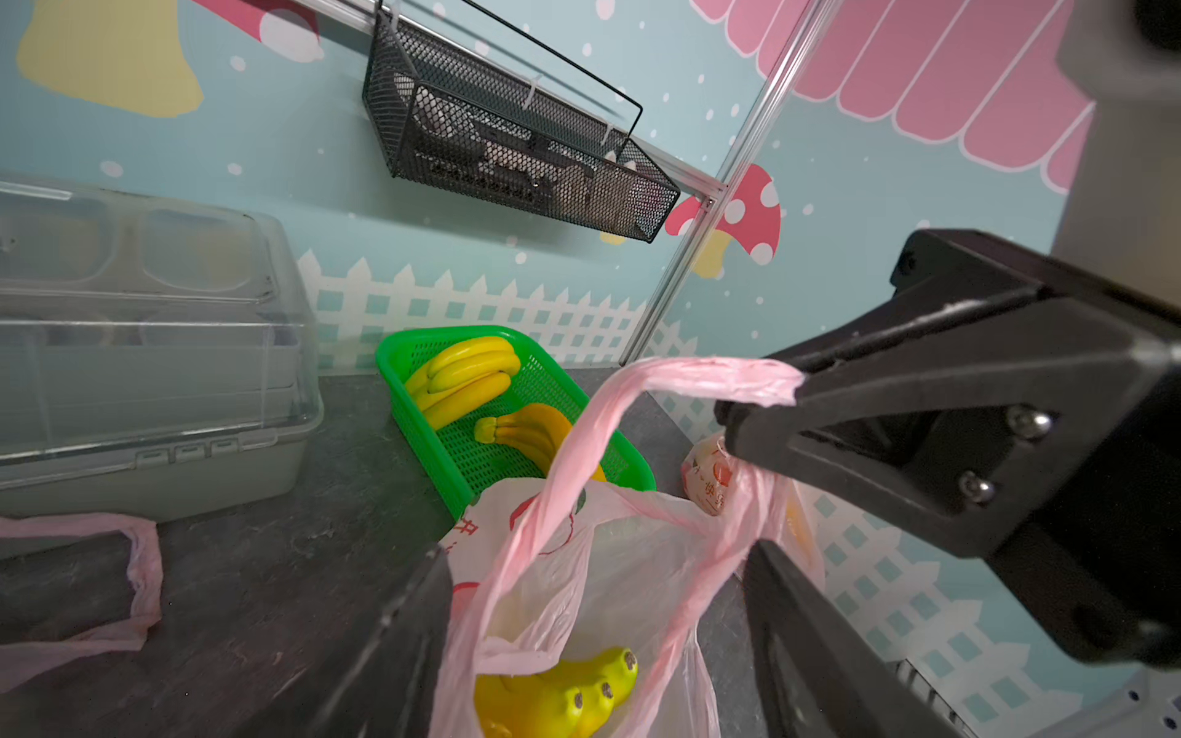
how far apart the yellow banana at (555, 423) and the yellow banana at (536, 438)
4.7cm
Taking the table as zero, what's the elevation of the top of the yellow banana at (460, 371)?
10.7cm
